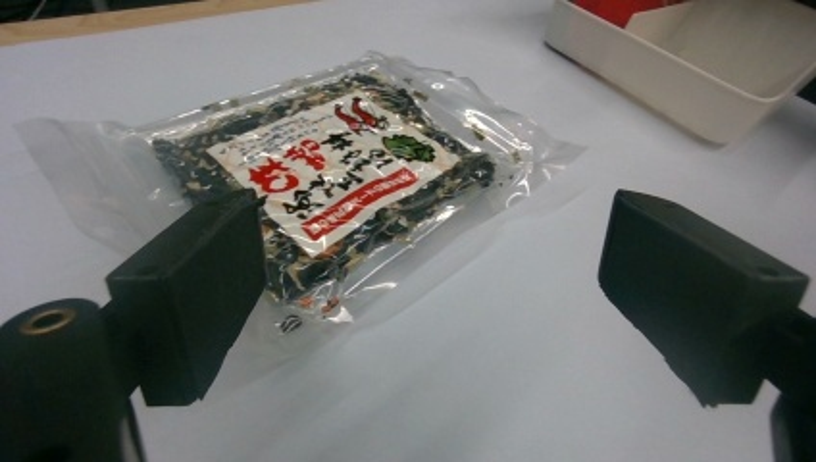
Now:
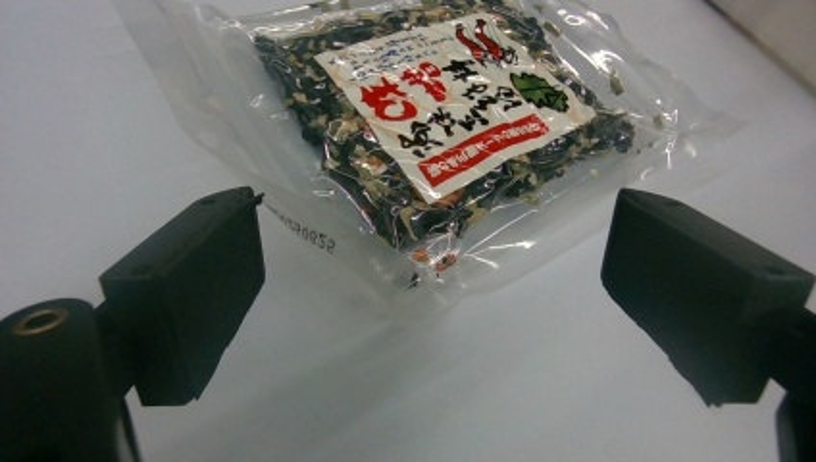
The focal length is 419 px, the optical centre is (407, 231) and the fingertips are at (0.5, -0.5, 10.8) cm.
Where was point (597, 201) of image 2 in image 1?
[466, 231]
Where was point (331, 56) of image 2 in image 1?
[222, 147]
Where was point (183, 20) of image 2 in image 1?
[84, 136]
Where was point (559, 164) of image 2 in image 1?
[429, 205]
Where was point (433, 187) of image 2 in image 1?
[316, 242]
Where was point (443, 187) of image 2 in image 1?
[324, 241]
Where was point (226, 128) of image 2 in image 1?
[122, 221]
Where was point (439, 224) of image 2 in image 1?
[323, 273]
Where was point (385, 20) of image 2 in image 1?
[271, 110]
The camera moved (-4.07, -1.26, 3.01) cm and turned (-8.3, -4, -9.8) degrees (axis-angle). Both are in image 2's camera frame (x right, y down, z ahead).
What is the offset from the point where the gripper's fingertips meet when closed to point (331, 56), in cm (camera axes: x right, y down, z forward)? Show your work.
In image 1: (222, 147)
Lens distortion: small
With the camera's turn undone = (222, 147) rotated by (8.3, 4, 9.8) degrees = (271, 56)
Disparity in x = 271 - 331 = -60 px
Pixels from centre = 271 - 407 = -136 px
Depth = (focal length * move right - pixels from centre * move ahead) / disparity = (419 * (-4.07) - (-136) * 3.01) / (-60) = (-1705.33 - (-409.36)) / (-60) = -1295.97 / (-60) = 21.6 cm
Right of the camera = (x - centre x) * depth / focal length = (331 - 407) * 21.6 / 419 = -3.9 cm
Down from the camera = (y - centre y) * depth / focal length = (56 - 231) * 21.6 / 419 = -9.0 cm
From the fingertips = (right, down, depth) - fingertips = (-3.9, -9.0, 21.6) - (0.5, -0.5, 10.8) = (-4.4, -8.5, 10.8) cm
Between the fingers? no
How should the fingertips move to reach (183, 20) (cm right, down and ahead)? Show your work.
In image 1: (84, 136)
Lens distortion: small
With the camera's turn undone = (84, 136) rotated by (8.3, 4, 9.8) degrees = (138, 24)
Disparity in x = 138 - 183 = -45 px
Pixels from centre = 138 - 407 = -269 px
Depth = (focal length * move right - pixels from centre * move ahead) / disparity = (419 * (-4.07) - (-269) * 3.01) / (-45) = (-1705.33 - (-809.69)) / (-45) = -895.64 / (-45) = 19.9 cm
Right of the camera: about -10.7 cm
Down from the camera: about -10.1 cm
From the fingertips = (right, down, depth) - fingertips = (-10.7, -10.1, 19.9) - (0.5, -0.5, 10.8) = (-11.2, -9.6, 9.1) cm
Between the fingers? no
